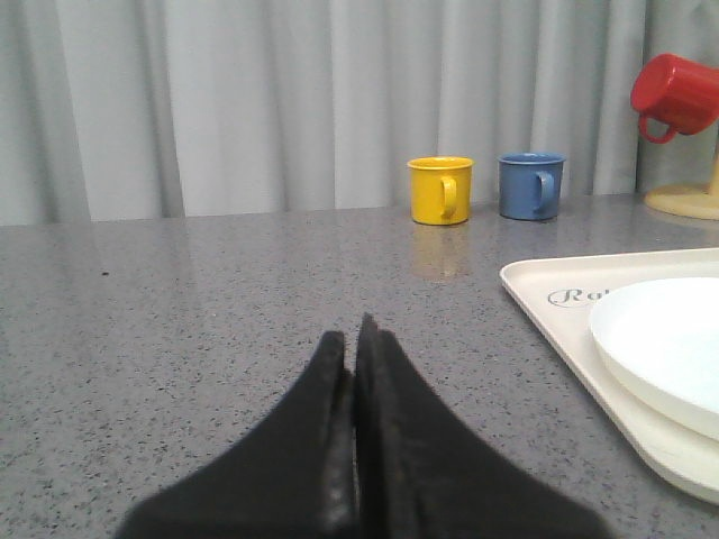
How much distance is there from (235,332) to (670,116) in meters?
0.525

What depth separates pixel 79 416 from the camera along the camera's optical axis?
0.299 meters

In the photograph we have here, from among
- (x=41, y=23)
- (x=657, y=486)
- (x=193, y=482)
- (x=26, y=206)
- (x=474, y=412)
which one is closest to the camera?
(x=193, y=482)

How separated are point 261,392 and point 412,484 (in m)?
0.261

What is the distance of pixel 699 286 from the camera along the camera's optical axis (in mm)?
376

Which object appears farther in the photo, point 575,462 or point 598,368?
point 598,368

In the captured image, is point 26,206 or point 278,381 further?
point 26,206

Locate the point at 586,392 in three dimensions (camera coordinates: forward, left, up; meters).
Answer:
(0.295, -0.121, -0.079)

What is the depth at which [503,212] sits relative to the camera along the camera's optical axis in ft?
2.156

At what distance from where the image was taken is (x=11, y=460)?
0.266m

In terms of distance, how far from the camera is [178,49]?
66.0cm

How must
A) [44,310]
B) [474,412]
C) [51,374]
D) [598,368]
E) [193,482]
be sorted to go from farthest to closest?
[44,310] → [51,374] → [598,368] → [474,412] → [193,482]

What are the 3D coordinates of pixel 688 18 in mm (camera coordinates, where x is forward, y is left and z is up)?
(694, -410, 283)

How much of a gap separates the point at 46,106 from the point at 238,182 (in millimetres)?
251

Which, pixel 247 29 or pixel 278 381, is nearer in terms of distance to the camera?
pixel 278 381

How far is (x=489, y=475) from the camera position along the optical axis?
66 millimetres

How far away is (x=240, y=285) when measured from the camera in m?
0.475

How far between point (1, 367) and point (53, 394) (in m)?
0.064

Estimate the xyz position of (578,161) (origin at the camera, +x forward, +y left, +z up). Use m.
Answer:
(0.740, -0.291, 0.111)

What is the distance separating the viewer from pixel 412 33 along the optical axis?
68.5 centimetres

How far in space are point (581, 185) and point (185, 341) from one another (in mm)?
580

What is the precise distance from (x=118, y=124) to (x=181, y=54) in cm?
11.8

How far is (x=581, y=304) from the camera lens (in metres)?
0.396
